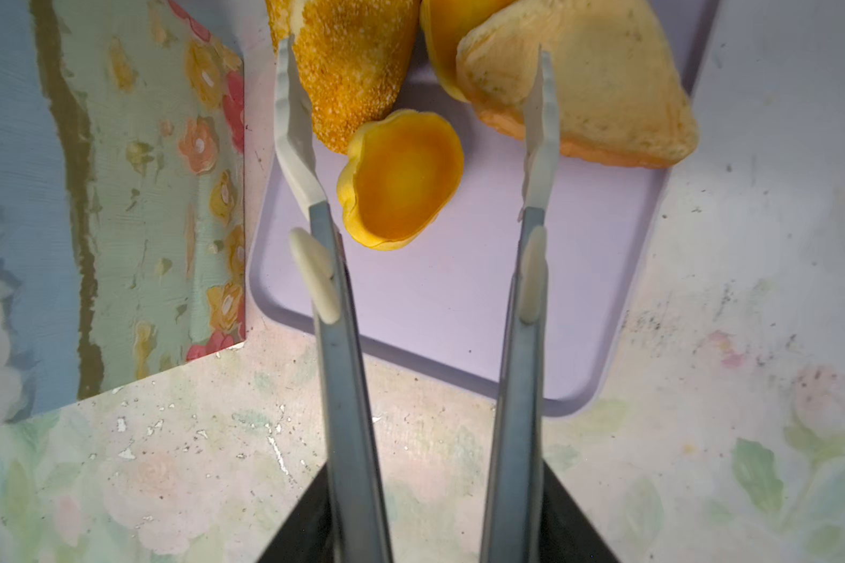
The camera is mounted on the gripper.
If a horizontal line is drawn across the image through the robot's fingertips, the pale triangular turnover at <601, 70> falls above it.
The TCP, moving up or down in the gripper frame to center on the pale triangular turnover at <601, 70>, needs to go 8.9 centimetres up.
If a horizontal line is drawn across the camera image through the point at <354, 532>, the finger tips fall above it.
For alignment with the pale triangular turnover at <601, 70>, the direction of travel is right.
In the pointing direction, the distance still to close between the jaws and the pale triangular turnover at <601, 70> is 16.6 centimetres.
